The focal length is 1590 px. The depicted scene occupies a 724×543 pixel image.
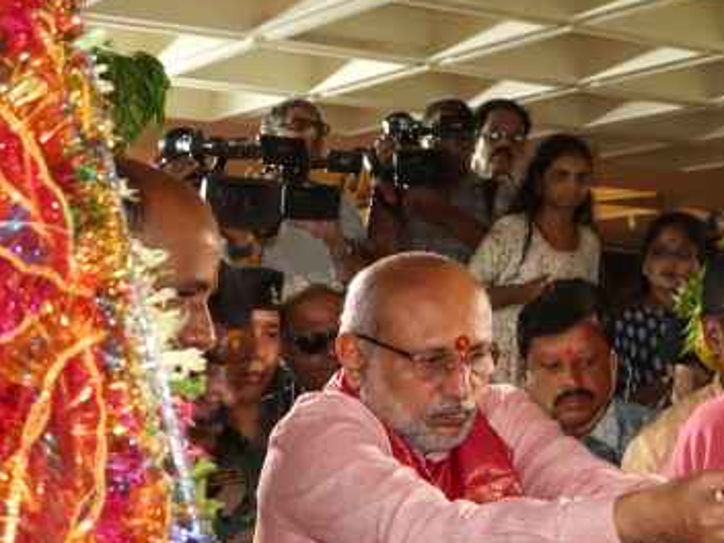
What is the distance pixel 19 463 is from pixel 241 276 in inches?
122

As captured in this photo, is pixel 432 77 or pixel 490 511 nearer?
pixel 490 511

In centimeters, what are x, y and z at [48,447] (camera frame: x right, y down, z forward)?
(-26, 15, 134)

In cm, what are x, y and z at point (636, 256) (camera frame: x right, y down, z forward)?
(109, -6, 629)

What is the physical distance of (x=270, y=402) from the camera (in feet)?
15.8

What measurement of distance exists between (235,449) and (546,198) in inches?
83.0

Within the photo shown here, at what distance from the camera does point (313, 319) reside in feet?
15.6

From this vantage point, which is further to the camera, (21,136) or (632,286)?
(632,286)

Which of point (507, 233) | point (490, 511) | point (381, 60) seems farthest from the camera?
point (381, 60)

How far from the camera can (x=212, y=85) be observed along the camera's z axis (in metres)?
8.85

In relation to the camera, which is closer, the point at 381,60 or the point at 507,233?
the point at 507,233

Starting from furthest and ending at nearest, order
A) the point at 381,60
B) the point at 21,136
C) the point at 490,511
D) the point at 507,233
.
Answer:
1. the point at 381,60
2. the point at 507,233
3. the point at 490,511
4. the point at 21,136

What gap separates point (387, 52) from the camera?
8.18m

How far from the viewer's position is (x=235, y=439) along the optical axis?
4.26 meters

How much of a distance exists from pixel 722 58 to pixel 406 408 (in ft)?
19.7

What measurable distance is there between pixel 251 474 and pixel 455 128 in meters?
2.25

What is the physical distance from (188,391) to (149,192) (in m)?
1.06

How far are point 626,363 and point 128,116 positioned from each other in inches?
152

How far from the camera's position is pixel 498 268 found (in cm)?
585

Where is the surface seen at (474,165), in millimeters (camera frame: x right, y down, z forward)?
(437, -410, 6203)

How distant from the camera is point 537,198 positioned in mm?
5926

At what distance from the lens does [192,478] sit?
1.48 metres

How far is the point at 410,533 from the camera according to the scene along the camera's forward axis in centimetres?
245
